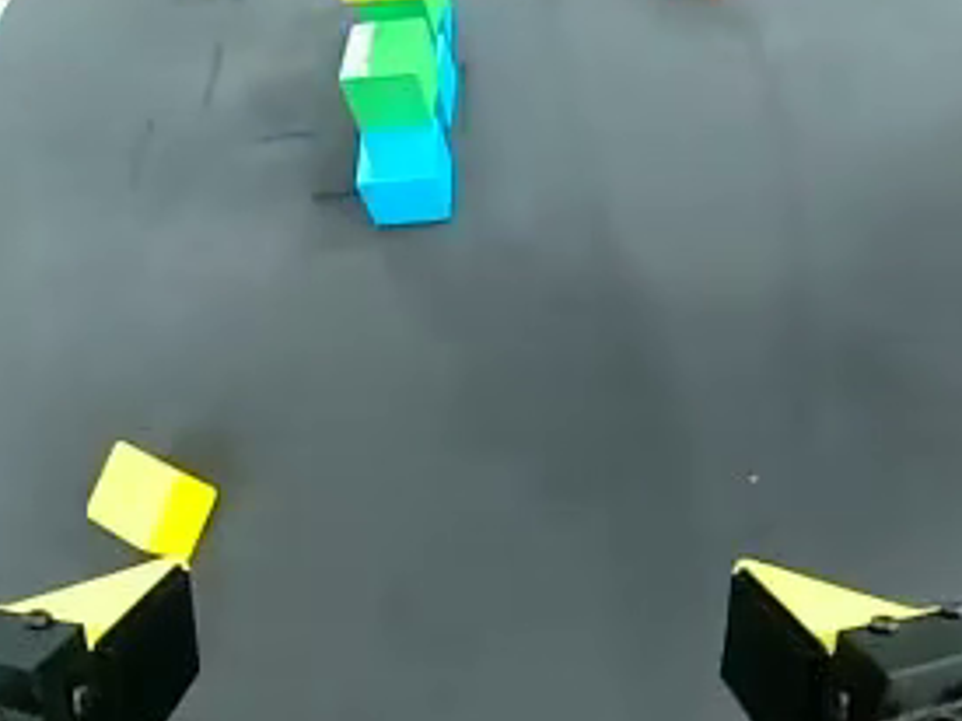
[request] If the yellow cube near [155, 505] and the straddled blue cube near [404, 173] were packed in a box in reverse order from how the photo shows them, which side would the yellow cube near [155, 505] be on, left or right?
[reply] right
[request] After the wrist spins the camera half a turn around its viewing axis, where would the yellow cube near [155, 505] be relative to the straddled blue cube near [404, 173]: right or left?
[reply] right
[request] A horizontal line sweeps down the photo from the top edge. Which of the yellow cube near [155, 505] or the straddled blue cube near [404, 173] does it touch first?
[reply] the straddled blue cube
